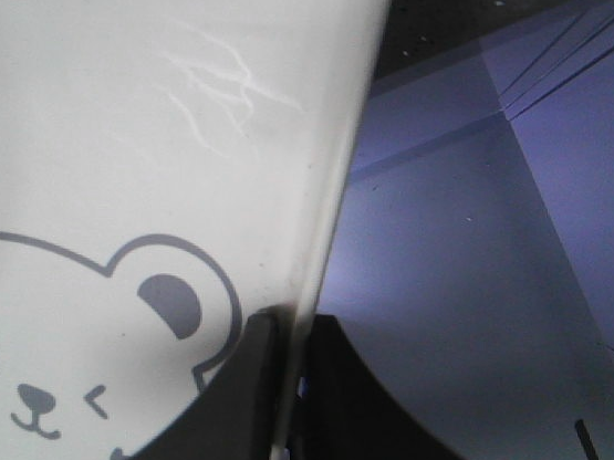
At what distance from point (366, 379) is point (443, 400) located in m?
0.94

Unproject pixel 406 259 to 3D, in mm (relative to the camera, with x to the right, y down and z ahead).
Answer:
(171, 50, 946)

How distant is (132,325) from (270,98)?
68 millimetres

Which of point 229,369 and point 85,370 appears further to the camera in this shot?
point 85,370

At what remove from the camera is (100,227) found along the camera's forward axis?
0.13 meters

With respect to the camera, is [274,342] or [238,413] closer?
[238,413]

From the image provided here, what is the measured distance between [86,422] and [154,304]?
0.04 m

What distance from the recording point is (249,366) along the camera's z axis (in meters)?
0.09

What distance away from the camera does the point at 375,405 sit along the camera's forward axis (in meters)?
0.08

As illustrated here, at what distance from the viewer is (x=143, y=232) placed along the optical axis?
131 mm

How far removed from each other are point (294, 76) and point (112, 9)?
0.04 m

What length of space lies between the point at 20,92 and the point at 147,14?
0.04 meters

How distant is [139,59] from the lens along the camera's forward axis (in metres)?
0.12

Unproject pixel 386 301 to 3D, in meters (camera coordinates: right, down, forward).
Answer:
(0.137, 0.123, 0.948)

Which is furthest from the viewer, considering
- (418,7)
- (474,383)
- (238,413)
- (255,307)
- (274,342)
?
(474,383)

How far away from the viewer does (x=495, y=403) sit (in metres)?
0.95

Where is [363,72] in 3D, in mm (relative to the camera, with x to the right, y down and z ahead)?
(11, -31, 105)

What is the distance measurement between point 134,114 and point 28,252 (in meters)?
0.05

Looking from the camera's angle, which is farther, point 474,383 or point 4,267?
point 474,383

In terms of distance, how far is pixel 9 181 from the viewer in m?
0.14

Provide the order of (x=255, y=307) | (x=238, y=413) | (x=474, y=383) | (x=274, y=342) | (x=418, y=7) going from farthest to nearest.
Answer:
(x=474, y=383), (x=418, y=7), (x=255, y=307), (x=274, y=342), (x=238, y=413)

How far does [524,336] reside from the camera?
955 mm

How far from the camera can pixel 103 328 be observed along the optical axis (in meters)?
0.14
